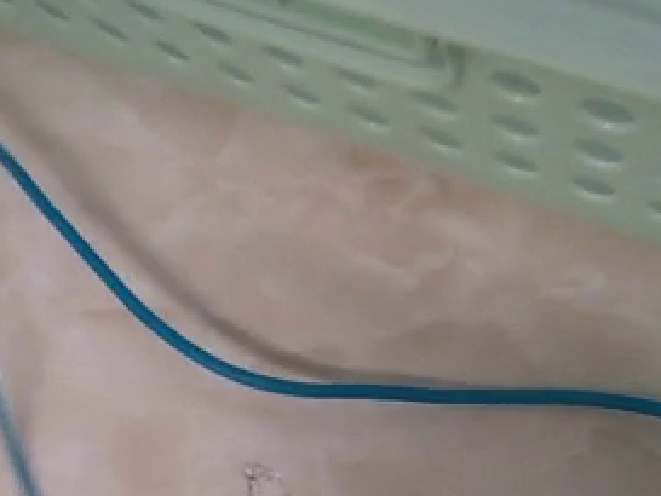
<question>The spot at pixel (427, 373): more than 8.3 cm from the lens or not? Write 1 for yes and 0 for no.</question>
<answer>1</answer>
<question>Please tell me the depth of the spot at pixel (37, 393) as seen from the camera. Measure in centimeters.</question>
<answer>About 20.2 cm.</answer>
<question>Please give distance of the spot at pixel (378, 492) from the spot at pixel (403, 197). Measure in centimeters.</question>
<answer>Close to 6.3 cm.</answer>
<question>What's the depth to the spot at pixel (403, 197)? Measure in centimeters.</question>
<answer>It's 20.5 cm away.</answer>
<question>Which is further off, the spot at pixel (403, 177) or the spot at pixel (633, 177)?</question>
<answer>I think the spot at pixel (403, 177).</answer>
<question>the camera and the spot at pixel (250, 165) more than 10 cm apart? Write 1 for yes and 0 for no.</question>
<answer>1</answer>
